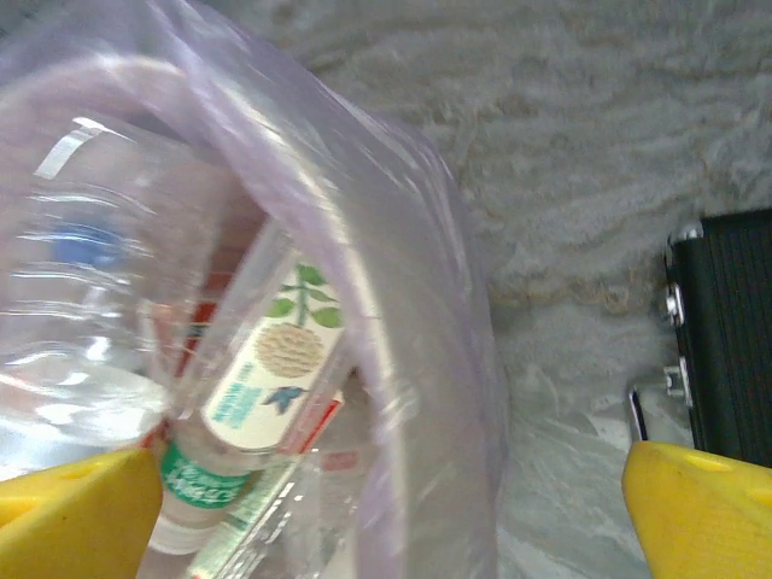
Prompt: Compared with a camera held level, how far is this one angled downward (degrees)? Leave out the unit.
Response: 66

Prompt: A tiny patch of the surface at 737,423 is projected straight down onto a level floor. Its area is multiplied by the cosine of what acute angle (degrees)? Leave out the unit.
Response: 9

